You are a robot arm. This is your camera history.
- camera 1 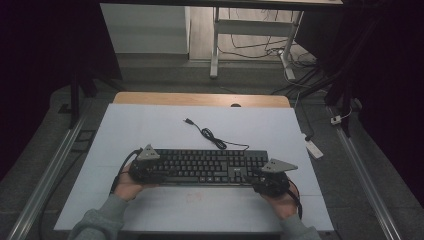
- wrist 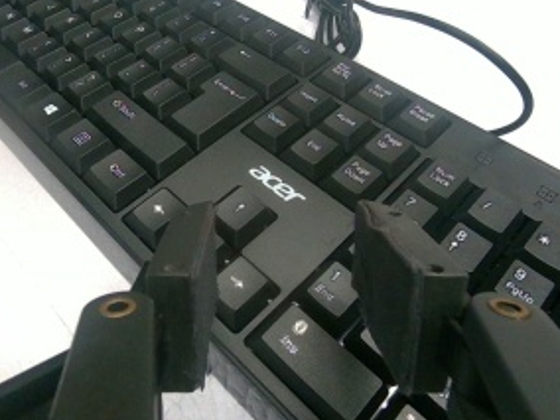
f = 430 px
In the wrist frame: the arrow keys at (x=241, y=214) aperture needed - 1.8 cm
